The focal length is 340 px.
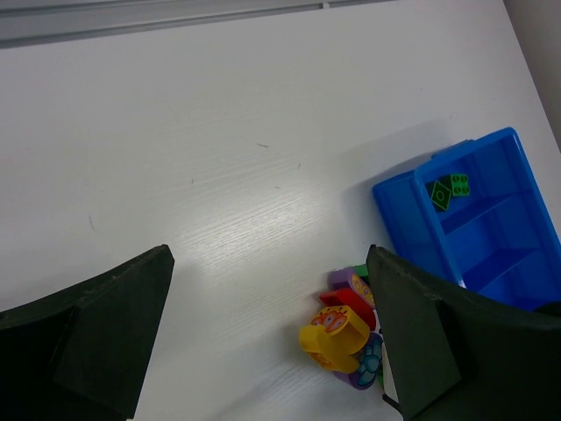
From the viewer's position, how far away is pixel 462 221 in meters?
0.45

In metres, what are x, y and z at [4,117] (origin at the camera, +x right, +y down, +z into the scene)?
(-0.247, -0.082, 0.302)

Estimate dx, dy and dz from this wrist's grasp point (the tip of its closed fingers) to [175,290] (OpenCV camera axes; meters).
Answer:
(-0.100, 0.061, 0.190)

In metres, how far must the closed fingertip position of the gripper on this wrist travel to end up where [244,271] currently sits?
0.23

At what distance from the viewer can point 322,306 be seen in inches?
15.74

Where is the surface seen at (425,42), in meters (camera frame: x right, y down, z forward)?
(0.220, -0.261, 0.529)

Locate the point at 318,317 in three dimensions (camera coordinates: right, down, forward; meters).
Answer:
(0.039, 0.118, 0.382)

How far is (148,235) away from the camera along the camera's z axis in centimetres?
33.6

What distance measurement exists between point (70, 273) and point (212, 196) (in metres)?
0.15

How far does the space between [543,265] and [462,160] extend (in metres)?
0.18

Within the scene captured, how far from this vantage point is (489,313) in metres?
0.07

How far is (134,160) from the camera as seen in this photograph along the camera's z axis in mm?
340

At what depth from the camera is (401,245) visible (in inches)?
17.34

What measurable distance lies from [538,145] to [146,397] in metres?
0.71

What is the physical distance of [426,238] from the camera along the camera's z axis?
0.40 metres

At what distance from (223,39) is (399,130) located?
0.864ft

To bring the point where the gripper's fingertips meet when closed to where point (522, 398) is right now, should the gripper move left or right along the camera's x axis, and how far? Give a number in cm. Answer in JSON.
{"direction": "right", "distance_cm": 4.8}

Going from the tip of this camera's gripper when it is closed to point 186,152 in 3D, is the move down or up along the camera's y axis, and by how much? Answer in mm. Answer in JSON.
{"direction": "up", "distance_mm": 80}

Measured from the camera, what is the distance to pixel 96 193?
0.32 metres

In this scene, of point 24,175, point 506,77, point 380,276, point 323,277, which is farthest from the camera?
point 506,77

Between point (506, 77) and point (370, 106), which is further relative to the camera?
point (506, 77)

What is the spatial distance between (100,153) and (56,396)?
0.30m

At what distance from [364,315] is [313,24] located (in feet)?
1.21

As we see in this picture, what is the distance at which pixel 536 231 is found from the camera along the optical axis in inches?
18.32

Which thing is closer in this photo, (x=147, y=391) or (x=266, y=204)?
(x=147, y=391)

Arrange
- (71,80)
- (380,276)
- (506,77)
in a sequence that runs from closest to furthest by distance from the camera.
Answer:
(380,276), (71,80), (506,77)

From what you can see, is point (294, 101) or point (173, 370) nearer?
point (173, 370)
